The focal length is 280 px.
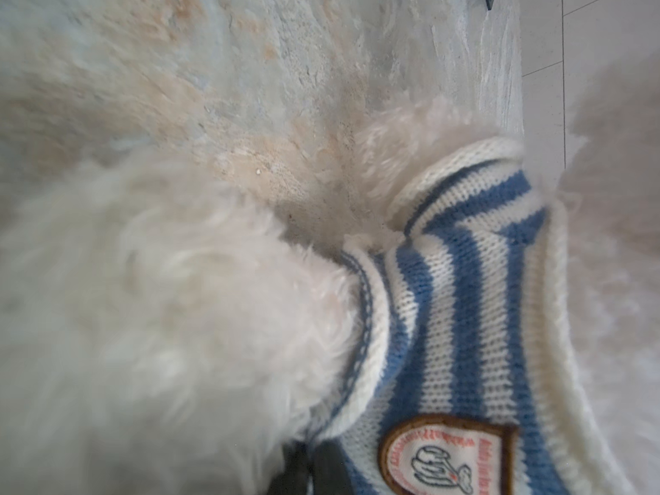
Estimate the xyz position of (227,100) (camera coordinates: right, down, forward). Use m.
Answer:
(-0.038, -0.050, 0.105)

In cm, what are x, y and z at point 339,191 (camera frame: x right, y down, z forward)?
(0.4, -2.6, 15.0)

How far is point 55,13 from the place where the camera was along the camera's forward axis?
70 millimetres

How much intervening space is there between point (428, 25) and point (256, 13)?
6.83 inches

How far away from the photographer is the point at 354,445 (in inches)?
3.25

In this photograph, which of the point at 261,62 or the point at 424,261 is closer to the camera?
the point at 424,261

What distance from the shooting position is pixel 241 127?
109 mm

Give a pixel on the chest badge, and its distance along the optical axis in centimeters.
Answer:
[444, 463], 7.4 centimeters

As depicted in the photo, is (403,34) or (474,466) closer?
(474,466)

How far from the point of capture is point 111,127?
78 mm

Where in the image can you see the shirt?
(457, 291)

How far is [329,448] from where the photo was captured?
7.2 centimetres

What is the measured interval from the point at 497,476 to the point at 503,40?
48.4 centimetres

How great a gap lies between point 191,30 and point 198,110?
0.025m

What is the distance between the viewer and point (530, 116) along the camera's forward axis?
1.761 feet

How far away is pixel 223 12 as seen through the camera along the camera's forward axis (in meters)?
0.106

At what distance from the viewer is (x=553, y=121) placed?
0.521m

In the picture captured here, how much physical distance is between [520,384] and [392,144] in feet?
0.278

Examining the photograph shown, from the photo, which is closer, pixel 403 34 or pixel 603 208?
pixel 603 208
